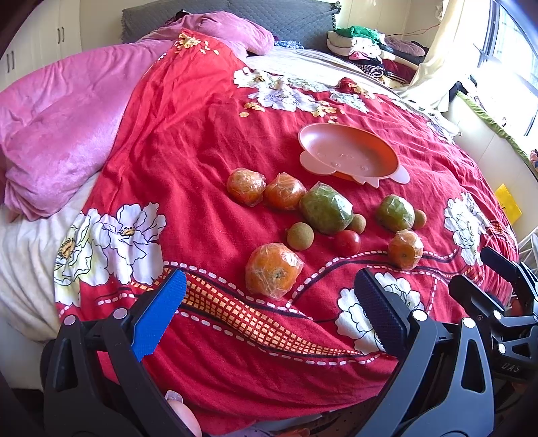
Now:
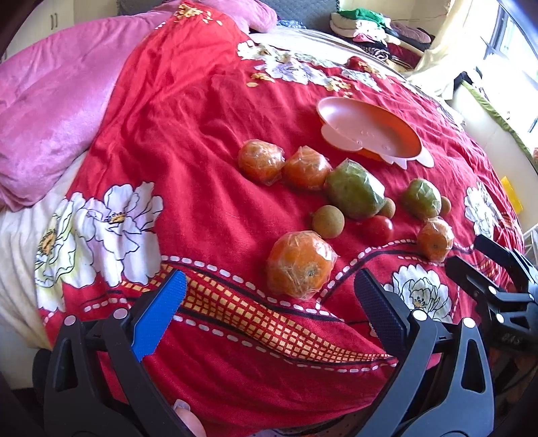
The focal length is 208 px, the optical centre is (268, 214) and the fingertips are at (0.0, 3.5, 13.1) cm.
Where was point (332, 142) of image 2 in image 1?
[308, 168]
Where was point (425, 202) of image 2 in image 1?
[396, 216]
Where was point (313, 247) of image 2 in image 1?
[279, 255]
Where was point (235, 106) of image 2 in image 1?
[227, 136]
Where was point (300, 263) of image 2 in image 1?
[268, 267]
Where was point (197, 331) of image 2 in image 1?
[189, 321]
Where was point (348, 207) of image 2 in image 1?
[319, 223]
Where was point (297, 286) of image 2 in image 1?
[266, 285]
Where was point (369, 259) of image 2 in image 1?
[336, 267]
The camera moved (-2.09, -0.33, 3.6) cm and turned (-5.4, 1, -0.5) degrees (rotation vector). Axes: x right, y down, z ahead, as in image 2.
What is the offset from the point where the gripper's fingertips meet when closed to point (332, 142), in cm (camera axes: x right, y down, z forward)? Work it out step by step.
Same point in image 1: (308, 168)
Lens distortion: too large to triangulate
Depth ≈ 19.2 cm
Right of the camera ≈ 6.4 cm
Down from the camera ≈ -7.2 cm
From the fingertips = (right, down, depth) − fingertips = (6.4, -7.2, 19.2) − (0.0, 3.5, 13.1) = (6.4, -10.7, 6.1) cm
Between the fingers? no
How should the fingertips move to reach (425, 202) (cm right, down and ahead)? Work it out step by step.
Same point in image 1: (396, 216)
Lens distortion: too large to triangulate
Depth ≈ 16.9 cm
Right of the camera ≈ 16.3 cm
Down from the camera ≈ -1.2 cm
From the fingertips = (right, down, depth) − fingertips = (16.3, -1.2, 16.9) − (0.0, 3.5, 13.1) = (16.3, -4.7, 3.8) cm
Between the fingers? no
